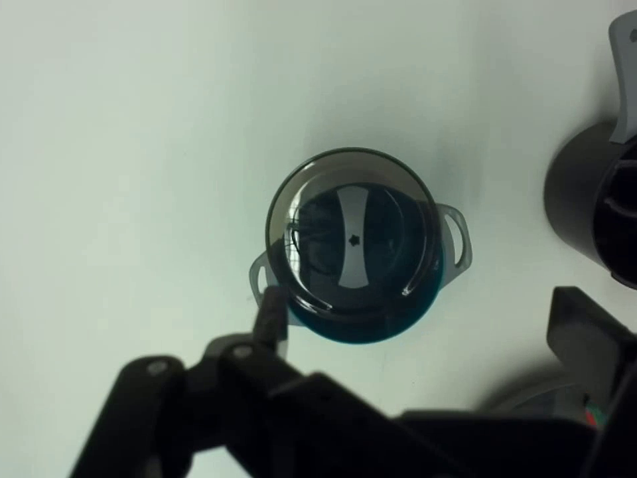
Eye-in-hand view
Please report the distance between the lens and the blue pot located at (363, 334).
328mm

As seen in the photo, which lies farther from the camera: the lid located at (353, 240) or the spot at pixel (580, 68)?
The spot at pixel (580, 68)

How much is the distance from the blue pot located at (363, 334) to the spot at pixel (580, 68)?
259mm

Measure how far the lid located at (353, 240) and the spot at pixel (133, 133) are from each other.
197mm

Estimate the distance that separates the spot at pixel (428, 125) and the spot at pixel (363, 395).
246mm

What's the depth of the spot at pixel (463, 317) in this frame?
426mm

